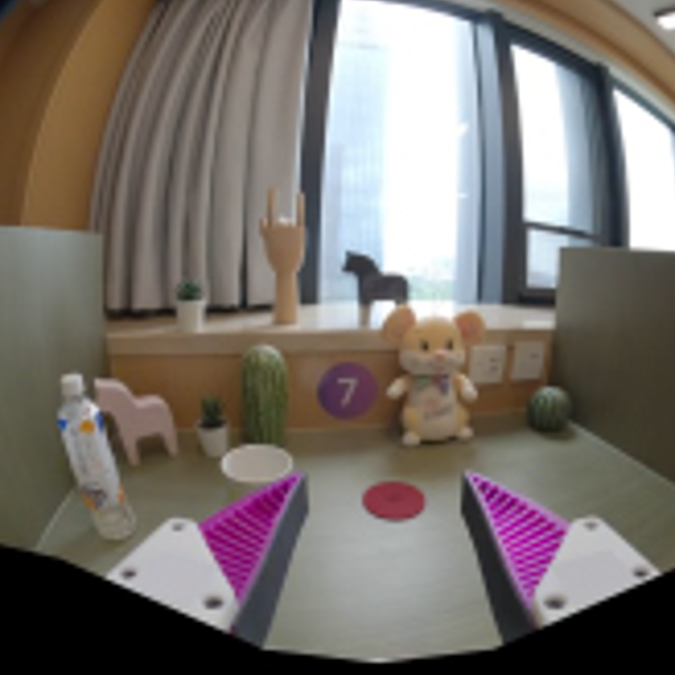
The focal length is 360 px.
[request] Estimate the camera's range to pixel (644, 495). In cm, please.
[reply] 36.9 centimeters
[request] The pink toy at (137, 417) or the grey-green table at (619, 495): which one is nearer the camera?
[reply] the grey-green table
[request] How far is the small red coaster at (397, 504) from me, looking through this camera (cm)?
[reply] 46.7 centimeters
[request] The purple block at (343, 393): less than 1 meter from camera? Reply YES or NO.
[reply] YES
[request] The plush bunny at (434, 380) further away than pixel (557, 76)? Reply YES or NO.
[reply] NO
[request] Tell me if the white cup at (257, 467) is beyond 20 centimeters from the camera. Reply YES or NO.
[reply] YES
